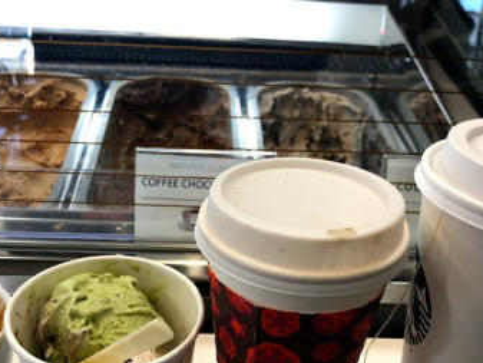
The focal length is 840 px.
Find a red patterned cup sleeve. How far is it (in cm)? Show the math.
Position in the image: (285, 352)
Opposite edges: (215, 343), (357, 360)
Span in the image = √((357 - 215)² + (360 - 343)²) = 143 px
Physical span ≈ 7.0 cm
Depth = focal length × physical span / span in the image = 840 × 7.0 / 143 = 41.1 cm
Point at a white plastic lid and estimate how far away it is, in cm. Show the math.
Position in the image: (304, 227)
Opposite edges: (199, 217), (407, 237)
Span in the image = √((407 - 199)² + (237 - 217)²) = 209 px
Physical span ≈ 9.4 cm
Depth = focal length × physical span / span in the image = 840 × 9.4 / 209 = 37.8 cm
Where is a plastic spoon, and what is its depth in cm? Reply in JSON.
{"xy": [128, 346], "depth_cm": 40.8}
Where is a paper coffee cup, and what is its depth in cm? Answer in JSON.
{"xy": [295, 286], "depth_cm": 36.7}
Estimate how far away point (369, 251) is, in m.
0.369
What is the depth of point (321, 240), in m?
0.361
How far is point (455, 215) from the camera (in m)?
0.377
